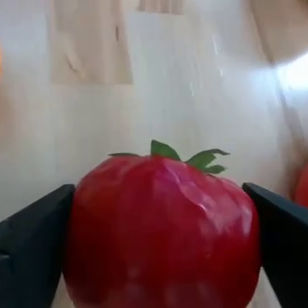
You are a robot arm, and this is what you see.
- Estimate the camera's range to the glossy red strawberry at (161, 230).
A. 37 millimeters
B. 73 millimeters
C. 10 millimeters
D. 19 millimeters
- B
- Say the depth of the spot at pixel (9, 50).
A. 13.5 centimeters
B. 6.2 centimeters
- A
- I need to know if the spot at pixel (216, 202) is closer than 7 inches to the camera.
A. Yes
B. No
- A
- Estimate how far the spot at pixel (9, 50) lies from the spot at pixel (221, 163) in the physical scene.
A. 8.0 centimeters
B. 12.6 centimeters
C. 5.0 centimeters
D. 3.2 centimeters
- B
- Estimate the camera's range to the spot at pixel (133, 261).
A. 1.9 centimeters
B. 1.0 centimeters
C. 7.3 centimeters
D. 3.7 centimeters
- C
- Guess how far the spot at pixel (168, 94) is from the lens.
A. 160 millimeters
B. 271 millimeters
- A
